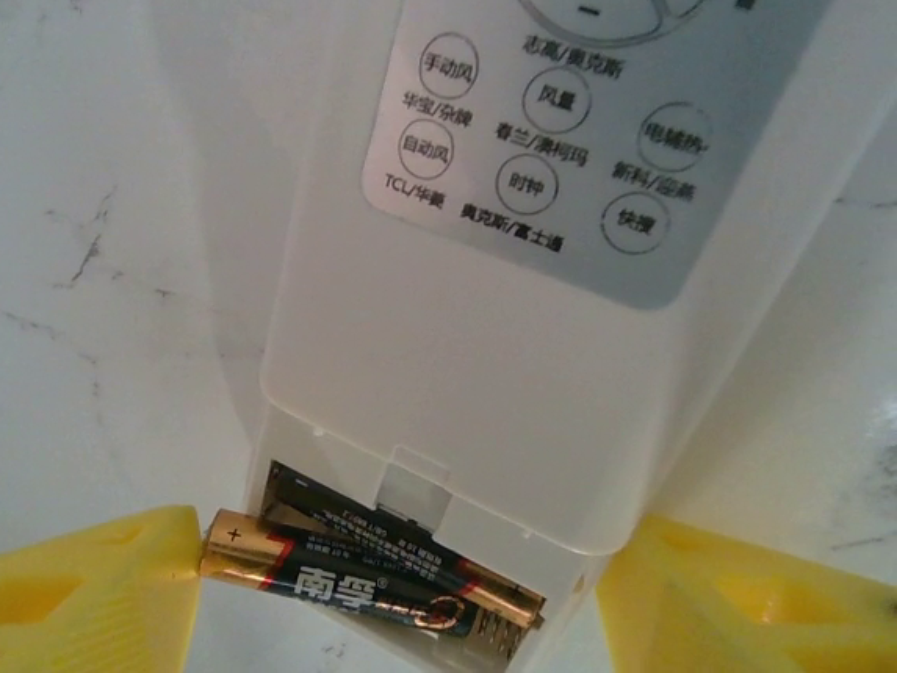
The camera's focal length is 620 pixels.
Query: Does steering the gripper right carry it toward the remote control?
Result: Yes
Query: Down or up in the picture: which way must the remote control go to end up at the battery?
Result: down
